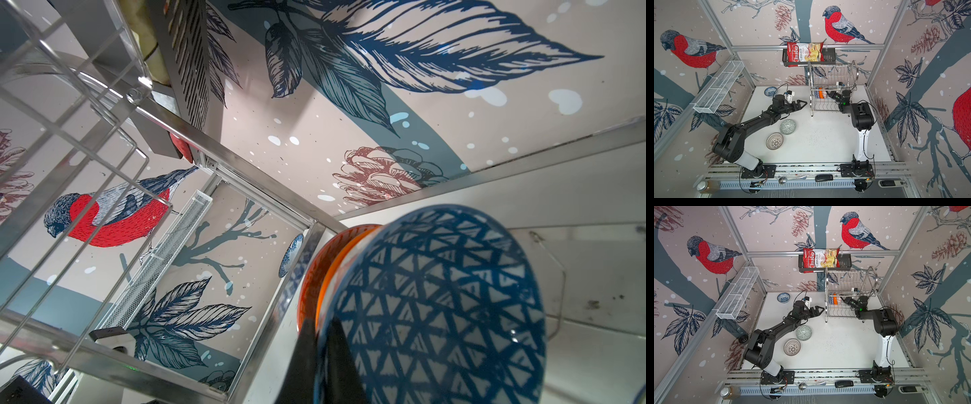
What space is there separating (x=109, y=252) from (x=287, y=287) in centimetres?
73.8

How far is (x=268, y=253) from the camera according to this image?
0.823 metres

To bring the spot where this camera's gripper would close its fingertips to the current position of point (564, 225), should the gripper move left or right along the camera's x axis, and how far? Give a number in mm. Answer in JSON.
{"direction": "right", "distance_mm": 192}

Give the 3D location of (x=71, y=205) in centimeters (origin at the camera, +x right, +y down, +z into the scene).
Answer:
(-70.6, 1.9, 63.8)

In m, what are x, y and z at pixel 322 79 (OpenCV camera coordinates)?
(0.001, -0.159, 0.324)

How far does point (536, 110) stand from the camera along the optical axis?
0.224 m

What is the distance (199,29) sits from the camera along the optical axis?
0.249 metres

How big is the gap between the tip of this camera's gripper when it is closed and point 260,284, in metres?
0.765

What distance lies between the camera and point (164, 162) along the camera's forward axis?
74.5cm

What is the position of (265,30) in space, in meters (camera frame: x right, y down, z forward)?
(-0.074, -0.210, 0.302)

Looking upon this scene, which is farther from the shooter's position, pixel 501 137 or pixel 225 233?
pixel 225 233

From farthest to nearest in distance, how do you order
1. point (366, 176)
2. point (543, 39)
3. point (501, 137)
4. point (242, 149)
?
point (242, 149)
point (366, 176)
point (501, 137)
point (543, 39)

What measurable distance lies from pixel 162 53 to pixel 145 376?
0.217m

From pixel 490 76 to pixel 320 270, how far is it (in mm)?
240

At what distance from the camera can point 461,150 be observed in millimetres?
301

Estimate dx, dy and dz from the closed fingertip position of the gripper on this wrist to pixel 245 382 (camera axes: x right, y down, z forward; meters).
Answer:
(-0.058, 0.082, 0.080)

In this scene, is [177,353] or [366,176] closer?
[366,176]

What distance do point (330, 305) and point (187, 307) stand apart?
0.796 meters

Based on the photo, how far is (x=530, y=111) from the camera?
8.95 inches

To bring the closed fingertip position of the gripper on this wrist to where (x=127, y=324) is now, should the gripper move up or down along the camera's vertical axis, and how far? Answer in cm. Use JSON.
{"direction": "down", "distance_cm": 25.2}

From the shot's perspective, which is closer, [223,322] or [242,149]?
[242,149]

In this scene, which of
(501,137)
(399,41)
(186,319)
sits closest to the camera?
(399,41)

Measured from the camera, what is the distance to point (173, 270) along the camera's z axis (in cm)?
70.3

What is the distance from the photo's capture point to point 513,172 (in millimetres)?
248

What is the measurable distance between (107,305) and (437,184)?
0.876m

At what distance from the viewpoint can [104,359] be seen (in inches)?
6.01

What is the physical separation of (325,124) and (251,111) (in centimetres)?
17.5
